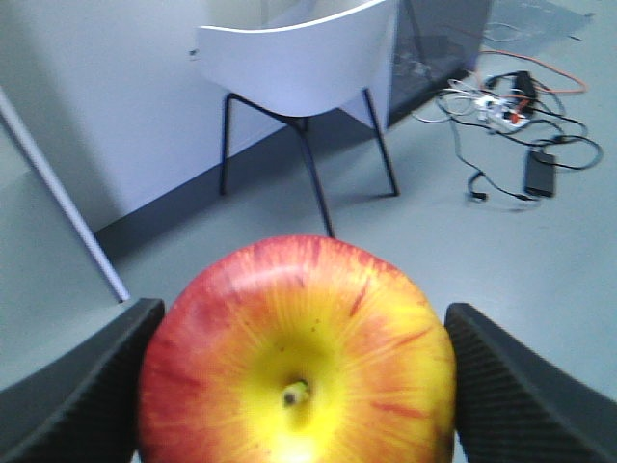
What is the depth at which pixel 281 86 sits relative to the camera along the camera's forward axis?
1184 mm

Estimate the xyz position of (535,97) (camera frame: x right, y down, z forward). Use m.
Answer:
(0.931, -0.480, 1.953)

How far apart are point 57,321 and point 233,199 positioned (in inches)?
26.64

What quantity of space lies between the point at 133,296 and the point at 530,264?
4.065 feet

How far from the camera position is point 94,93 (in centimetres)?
135.4

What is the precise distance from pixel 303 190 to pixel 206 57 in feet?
2.084

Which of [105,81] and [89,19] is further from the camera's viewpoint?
[105,81]

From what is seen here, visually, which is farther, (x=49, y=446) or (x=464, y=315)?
(x=464, y=315)

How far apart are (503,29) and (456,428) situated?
9.027 ft

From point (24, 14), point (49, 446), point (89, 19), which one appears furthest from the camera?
point (89, 19)

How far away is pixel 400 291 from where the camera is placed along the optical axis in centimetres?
10.5

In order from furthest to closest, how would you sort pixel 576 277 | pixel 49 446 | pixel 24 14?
pixel 576 277, pixel 24 14, pixel 49 446

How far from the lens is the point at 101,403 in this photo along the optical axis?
0.085m

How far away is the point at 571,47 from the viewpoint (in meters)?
2.330

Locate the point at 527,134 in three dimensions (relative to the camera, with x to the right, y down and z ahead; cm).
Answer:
(88.3, -32.4, 191.5)

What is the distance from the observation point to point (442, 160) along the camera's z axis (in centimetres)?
183.3

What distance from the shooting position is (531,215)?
1637 millimetres

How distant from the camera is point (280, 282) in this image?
103mm

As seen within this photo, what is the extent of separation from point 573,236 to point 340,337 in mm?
1710

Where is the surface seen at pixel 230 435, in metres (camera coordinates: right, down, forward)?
(-0.015, 0.043, 0.093)

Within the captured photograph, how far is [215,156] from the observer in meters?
1.825

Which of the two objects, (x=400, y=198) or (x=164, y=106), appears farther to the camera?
(x=400, y=198)

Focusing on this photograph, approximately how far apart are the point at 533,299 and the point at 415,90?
0.973m
